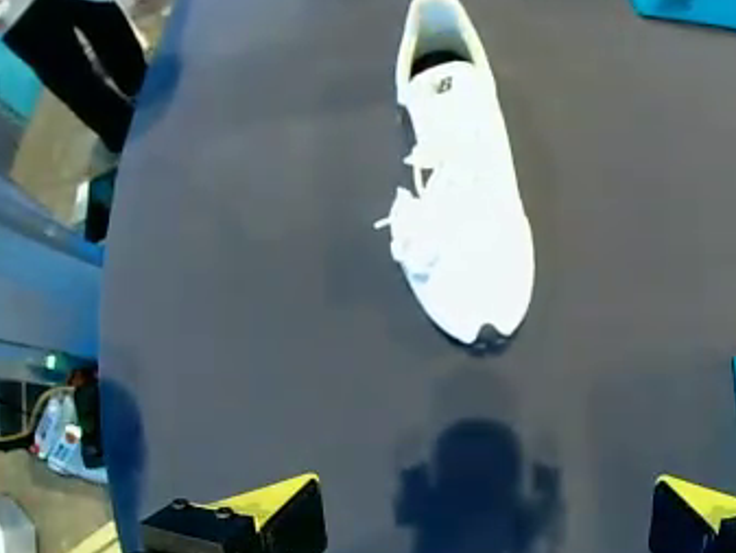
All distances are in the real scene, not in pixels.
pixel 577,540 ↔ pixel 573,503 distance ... 1.4 inches.
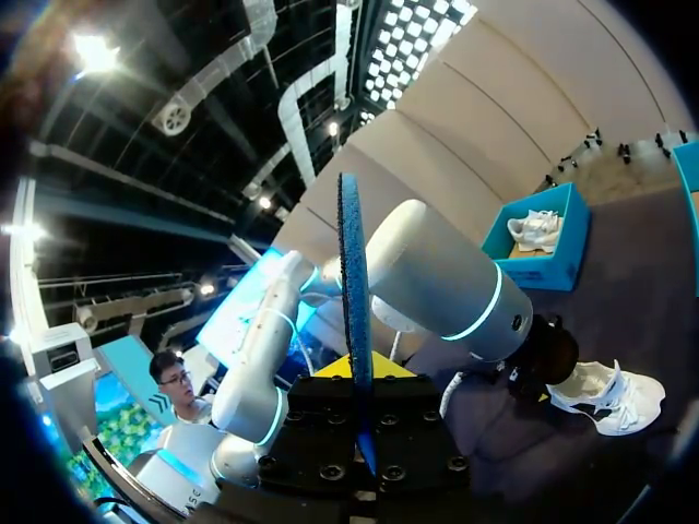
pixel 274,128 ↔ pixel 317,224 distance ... 177.1 inches.
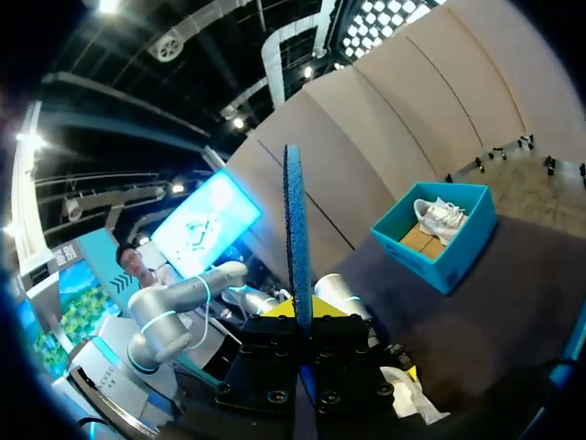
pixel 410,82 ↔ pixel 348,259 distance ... 80.1 inches.
